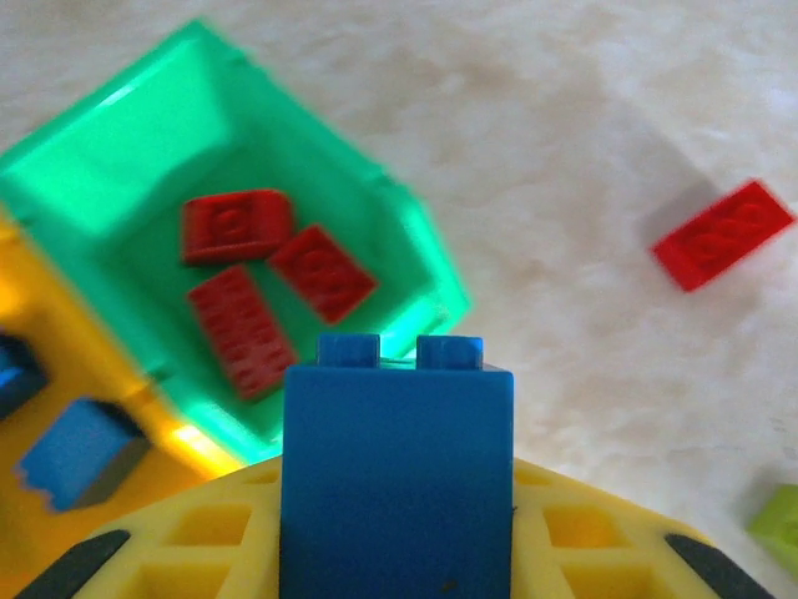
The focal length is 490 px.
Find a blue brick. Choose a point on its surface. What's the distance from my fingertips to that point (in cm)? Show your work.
Where the fingertips would meet: at (394, 482), depth ≈ 9.4 cm
Blue brick: at (397, 508), depth ≈ 6.3 cm
Forward = object depth − fingertip depth = 6.3 − 9.4 = -3.1 cm
Right of the fingertips ≈ 0.0 cm
Down from the fingertips ≈ -0.8 cm
Straight-line distance = √(forward² + right² + down²) = √((-3.1)² + 0.0² + (-0.8)²) = 3.2 cm
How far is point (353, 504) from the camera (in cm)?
6.3
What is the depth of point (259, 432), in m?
0.204
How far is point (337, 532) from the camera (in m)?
0.066
